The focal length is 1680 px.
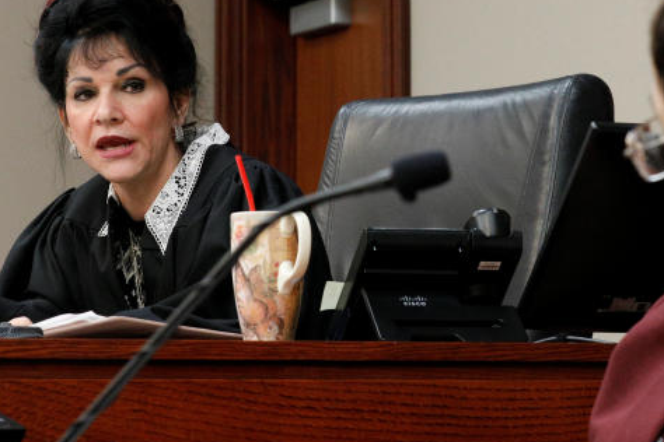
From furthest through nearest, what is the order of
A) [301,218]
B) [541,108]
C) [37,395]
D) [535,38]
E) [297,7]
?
[297,7] > [535,38] > [541,108] > [301,218] > [37,395]

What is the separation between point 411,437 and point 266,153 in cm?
364

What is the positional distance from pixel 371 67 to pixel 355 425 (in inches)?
131

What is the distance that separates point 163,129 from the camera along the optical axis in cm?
283

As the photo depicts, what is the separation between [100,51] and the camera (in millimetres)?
2830

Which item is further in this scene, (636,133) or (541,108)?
(541,108)

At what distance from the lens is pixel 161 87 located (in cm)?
285

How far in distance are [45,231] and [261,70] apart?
8.22 feet

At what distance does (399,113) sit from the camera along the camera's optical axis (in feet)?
9.28

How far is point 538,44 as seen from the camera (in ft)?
14.0

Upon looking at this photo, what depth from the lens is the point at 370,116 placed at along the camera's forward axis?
2885 millimetres

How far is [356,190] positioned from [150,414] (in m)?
0.74

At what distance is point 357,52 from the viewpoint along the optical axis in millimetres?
5058

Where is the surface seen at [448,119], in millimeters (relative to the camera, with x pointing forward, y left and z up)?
(2723, -190, 165)

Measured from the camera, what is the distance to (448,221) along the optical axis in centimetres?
262

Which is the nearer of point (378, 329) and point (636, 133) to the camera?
point (636, 133)

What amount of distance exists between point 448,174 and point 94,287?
5.88ft

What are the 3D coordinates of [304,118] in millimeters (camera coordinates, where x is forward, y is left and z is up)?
(5325, 86, 326)

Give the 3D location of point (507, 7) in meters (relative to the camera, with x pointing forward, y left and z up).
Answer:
(4.37, -0.46, 0.56)

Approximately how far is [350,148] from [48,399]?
1.31m

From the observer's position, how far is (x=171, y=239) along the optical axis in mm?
2712

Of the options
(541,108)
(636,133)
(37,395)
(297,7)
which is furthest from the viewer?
(297,7)
